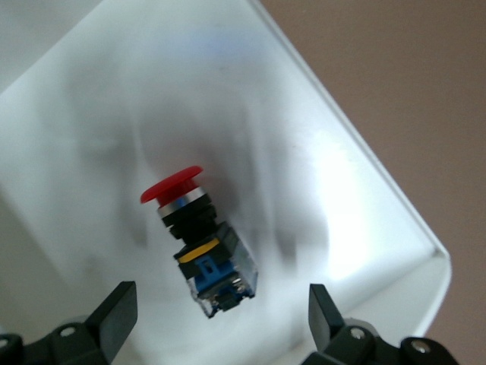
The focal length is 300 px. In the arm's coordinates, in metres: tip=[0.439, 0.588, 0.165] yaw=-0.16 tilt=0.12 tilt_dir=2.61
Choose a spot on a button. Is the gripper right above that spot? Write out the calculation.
Button: pixel (199, 243)
Where the gripper would land: (225, 290)
Offset right in the picture ≈ -0.011 m
Offset up in the picture ≈ 0.030 m
Picture right, in the arm's axes = (cos(yaw), sin(yaw)) = (cos(-0.16), sin(-0.16)) = (0.987, -0.159)
Picture up, in the arm's axes = (-sin(yaw), cos(yaw)) = (0.159, 0.987)
Move = offset right · picture right + offset up · picture up = -0.011 · (0.987, -0.159) + 0.030 · (0.159, 0.987) = (-0.006, 0.031) m
Goal = tip + move = (0.439, 0.588) + (-0.006, 0.031) = (0.433, 0.619) m
Distance to move = √((-0.006)² + 0.031²) = 0.032 m
Lined up (within 0.02 m)? 0.032 ≥ 0.02, so no
